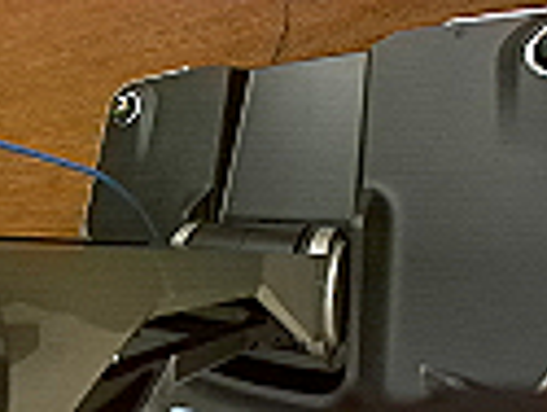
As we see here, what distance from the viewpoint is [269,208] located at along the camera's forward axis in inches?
19.64

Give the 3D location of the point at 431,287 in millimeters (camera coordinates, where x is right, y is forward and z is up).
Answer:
(150, 390, -78)

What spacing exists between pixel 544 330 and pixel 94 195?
22.75 inches

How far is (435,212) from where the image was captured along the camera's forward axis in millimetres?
405

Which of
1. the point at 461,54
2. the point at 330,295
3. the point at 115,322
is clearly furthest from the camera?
the point at 461,54

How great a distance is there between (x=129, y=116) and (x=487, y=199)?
18.95 inches

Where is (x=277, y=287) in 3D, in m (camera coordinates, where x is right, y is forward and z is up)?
(0.003, 0.294, -0.060)

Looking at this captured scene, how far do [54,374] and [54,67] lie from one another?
1.183 metres

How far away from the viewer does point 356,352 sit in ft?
1.228

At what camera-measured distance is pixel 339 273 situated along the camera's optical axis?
35.6cm

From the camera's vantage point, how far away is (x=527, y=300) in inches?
14.48

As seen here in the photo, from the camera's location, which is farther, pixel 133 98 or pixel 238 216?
pixel 133 98

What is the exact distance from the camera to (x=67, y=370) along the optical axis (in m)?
0.136

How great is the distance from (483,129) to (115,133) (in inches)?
19.35

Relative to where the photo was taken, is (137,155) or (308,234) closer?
(308,234)

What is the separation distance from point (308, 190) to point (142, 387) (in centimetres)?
32.8

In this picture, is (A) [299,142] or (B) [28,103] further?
(B) [28,103]

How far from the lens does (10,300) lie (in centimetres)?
11.9

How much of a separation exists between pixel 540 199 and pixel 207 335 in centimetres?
32.4

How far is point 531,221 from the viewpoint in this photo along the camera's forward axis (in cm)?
38.0

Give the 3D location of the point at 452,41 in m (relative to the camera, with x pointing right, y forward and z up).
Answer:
(0.191, 0.438, 0.176)

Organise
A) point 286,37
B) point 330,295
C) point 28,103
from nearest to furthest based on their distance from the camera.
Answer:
point 330,295, point 286,37, point 28,103

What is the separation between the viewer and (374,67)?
46.3cm
